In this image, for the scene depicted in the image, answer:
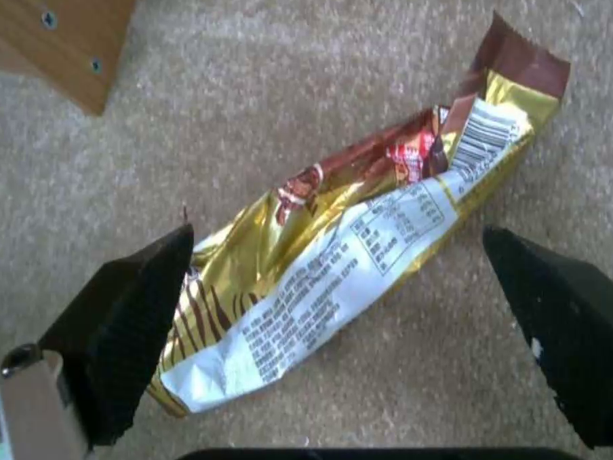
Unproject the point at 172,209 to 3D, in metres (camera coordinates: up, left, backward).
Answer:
(0.009, 0.080, -0.197)

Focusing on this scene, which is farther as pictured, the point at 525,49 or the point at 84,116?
the point at 84,116

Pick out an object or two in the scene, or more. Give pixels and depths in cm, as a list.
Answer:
- gold-and-brown snack wrapper (335, 260): 14.7 cm

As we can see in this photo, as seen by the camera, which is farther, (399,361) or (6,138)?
(6,138)

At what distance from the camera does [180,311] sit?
13.7 cm

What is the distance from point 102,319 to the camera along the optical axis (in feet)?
0.242

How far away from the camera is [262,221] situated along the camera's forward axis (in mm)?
148

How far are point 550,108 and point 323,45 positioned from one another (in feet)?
0.385

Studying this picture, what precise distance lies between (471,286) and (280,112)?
124mm

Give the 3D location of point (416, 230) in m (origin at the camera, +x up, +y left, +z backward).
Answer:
(0.000, -0.048, -0.143)

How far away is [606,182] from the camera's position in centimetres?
14.9

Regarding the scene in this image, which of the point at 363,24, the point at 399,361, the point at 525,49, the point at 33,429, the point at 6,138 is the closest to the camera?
the point at 33,429

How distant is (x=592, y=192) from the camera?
0.150m

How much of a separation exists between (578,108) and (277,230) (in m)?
0.152

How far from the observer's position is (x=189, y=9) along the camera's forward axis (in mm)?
216

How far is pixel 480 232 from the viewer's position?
0.522 ft

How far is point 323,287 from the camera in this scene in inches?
5.77

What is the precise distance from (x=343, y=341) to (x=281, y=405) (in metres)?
0.040
